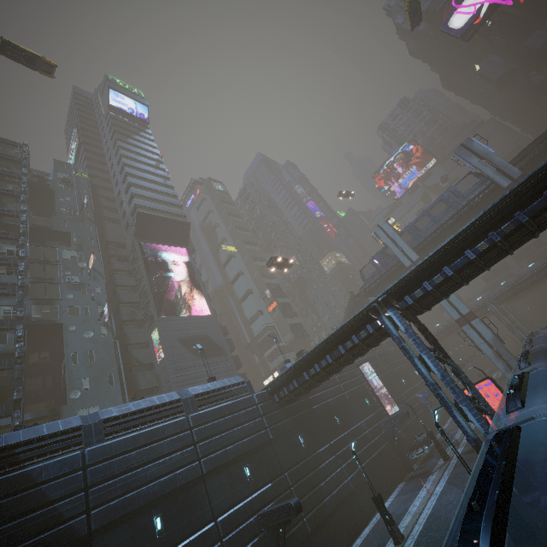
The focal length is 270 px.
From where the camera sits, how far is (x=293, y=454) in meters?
21.8

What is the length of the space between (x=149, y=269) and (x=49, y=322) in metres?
33.5

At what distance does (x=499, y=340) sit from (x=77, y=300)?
4986cm

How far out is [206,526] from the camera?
15.8 m

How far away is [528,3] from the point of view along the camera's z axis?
175ft

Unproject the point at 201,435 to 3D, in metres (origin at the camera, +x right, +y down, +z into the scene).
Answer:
(-4.87, 10.93, 18.45)

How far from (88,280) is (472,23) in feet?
238

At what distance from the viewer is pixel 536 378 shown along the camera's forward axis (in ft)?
46.3

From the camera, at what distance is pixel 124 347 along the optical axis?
34.7 m

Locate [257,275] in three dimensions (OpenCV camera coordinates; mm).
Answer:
(-3957, 535, 68438)

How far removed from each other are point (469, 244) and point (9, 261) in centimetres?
4132

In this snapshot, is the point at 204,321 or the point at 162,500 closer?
the point at 162,500

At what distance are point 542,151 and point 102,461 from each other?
49.4 meters

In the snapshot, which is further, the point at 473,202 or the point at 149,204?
the point at 149,204

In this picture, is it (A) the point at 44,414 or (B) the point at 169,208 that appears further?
(B) the point at 169,208

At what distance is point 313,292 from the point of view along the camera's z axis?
3051 inches

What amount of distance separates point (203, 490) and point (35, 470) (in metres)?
8.83

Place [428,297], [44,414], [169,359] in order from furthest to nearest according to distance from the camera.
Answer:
[169,359] → [44,414] → [428,297]

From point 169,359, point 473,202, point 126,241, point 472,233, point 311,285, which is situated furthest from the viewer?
point 311,285

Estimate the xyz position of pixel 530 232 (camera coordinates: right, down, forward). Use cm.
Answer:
(1275, -202, 1358)

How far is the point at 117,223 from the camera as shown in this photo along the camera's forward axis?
4788 centimetres

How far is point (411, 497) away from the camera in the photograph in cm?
2183

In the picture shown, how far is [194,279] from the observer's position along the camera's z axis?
46.8 m
